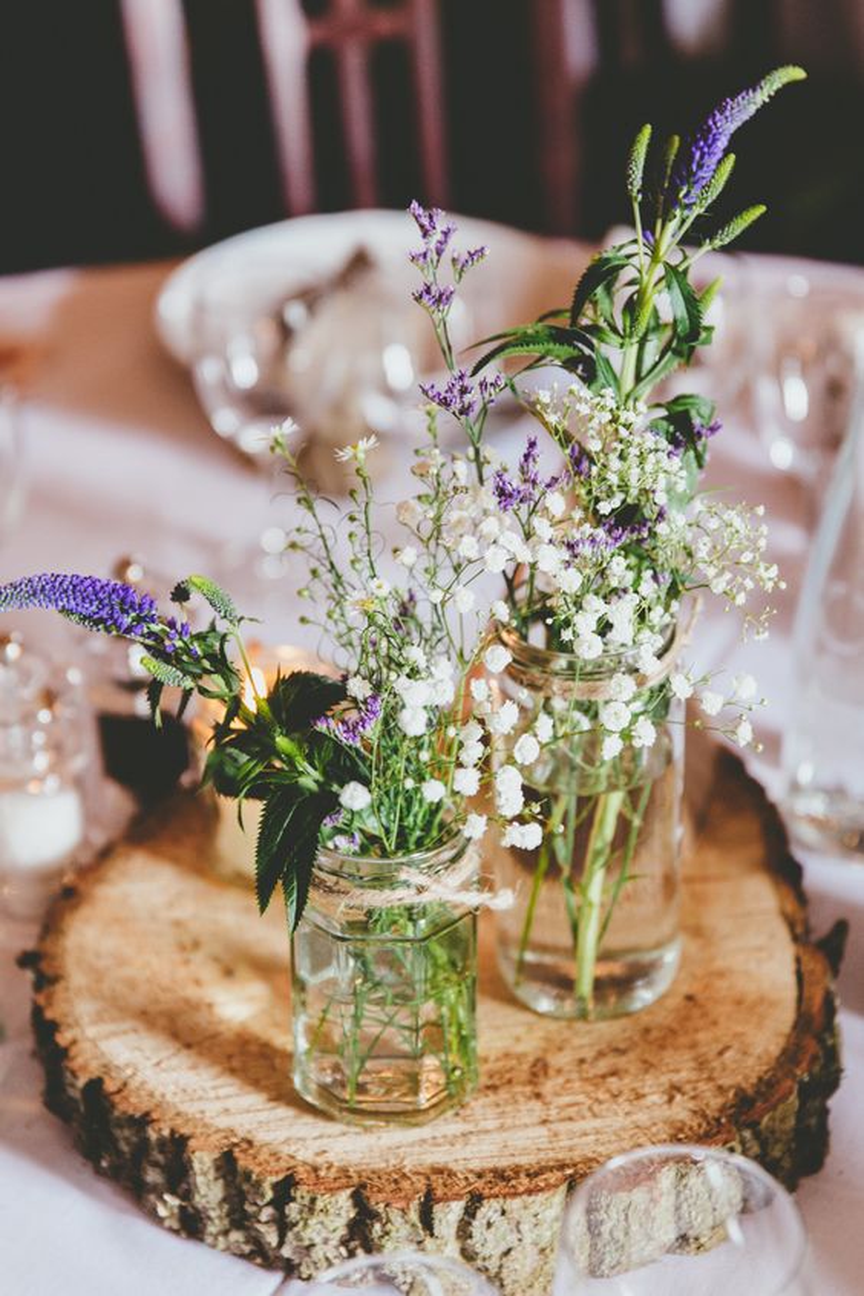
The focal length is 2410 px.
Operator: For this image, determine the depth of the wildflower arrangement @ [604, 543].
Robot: About 30.1 inches
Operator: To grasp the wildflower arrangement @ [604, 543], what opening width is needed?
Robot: About 4.3 inches
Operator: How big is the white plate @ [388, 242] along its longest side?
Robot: About 9.4 inches
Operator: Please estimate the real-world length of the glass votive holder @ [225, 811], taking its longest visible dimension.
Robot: About 3.7 inches
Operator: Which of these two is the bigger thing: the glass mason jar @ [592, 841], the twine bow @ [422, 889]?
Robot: The glass mason jar
